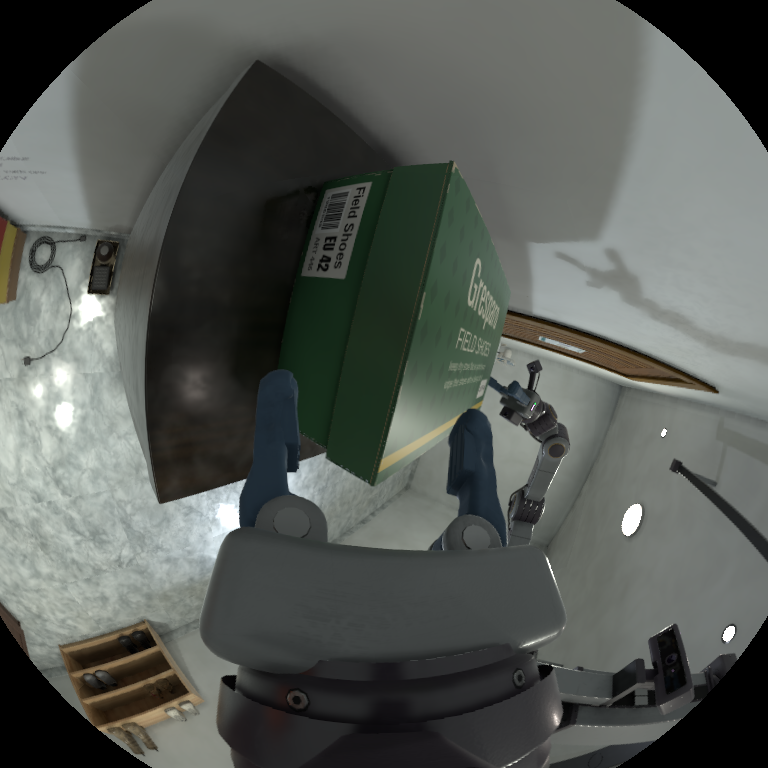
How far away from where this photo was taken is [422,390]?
17.4cm

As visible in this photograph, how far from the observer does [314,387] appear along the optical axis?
18.5cm

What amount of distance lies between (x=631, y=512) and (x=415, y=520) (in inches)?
116.22

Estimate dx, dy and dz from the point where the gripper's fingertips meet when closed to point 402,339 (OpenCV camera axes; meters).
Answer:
(0.012, -0.035, 0.020)

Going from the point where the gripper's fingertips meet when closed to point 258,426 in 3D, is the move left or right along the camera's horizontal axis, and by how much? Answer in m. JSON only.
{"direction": "left", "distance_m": 0.040}

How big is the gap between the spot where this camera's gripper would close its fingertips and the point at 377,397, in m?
0.03

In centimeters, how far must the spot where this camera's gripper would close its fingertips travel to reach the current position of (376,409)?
3.2

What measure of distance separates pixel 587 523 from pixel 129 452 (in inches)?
164.33

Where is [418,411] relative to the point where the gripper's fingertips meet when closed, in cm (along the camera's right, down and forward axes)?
(2.6, 0.7, 5.7)

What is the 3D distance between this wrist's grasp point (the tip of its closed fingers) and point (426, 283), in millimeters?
70

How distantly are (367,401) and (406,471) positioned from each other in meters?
4.42

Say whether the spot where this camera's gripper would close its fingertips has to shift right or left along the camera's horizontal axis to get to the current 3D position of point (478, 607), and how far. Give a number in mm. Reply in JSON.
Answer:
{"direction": "right", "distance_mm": 20}

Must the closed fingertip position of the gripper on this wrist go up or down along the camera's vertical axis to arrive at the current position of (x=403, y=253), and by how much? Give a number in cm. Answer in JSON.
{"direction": "up", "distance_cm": 8.4}

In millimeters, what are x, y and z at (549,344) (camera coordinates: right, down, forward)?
(1133, -270, 1600)

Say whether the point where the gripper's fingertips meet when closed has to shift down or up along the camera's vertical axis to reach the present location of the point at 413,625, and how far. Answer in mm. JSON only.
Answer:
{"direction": "down", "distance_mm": 28}

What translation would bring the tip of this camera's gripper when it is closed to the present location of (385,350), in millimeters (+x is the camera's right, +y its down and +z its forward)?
(3, -30, 26)

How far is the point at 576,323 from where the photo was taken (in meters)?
0.75

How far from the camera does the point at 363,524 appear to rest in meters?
3.35

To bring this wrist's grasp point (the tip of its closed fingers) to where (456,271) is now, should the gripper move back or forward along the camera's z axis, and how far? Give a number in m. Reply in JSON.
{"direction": "forward", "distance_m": 0.041}

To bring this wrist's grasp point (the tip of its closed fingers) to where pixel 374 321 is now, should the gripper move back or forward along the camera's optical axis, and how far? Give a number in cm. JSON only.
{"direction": "forward", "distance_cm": 2.9}
